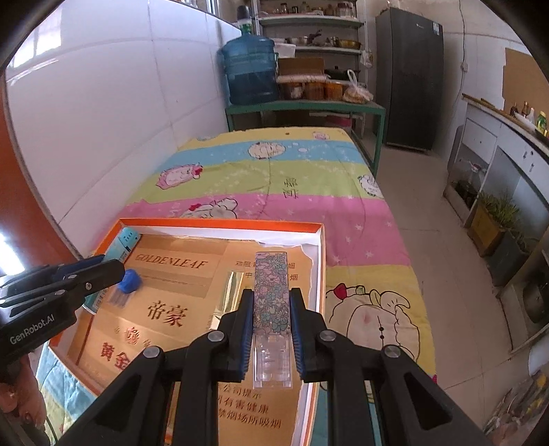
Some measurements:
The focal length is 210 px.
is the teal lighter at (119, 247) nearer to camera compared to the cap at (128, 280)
Yep
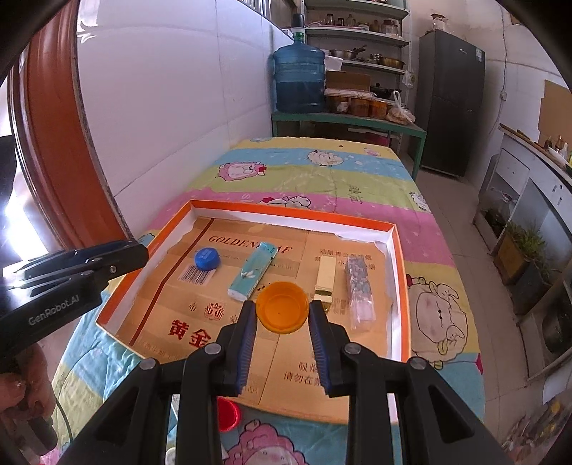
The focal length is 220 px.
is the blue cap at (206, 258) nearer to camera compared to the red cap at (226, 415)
Nope
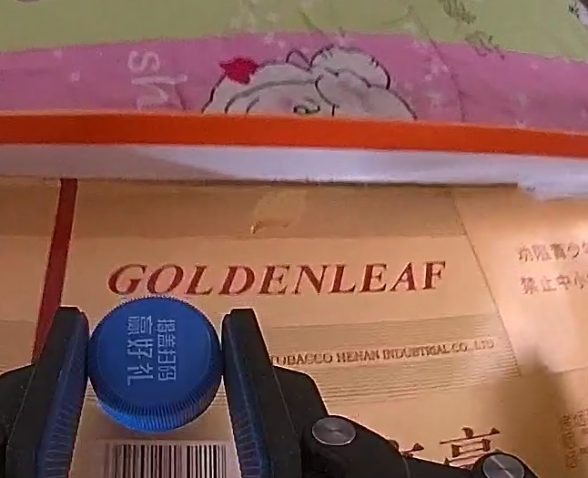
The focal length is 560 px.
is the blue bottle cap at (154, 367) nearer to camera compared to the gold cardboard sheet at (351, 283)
Yep
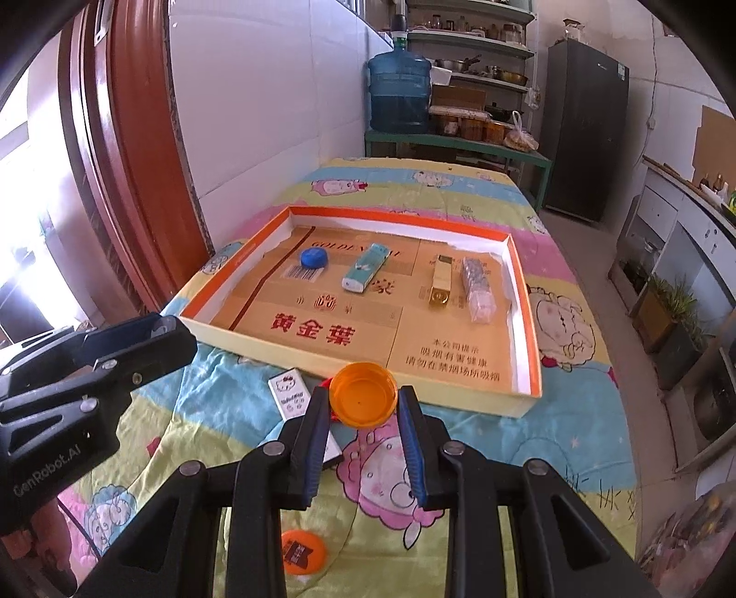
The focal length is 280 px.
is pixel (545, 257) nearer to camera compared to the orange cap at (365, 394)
Nope
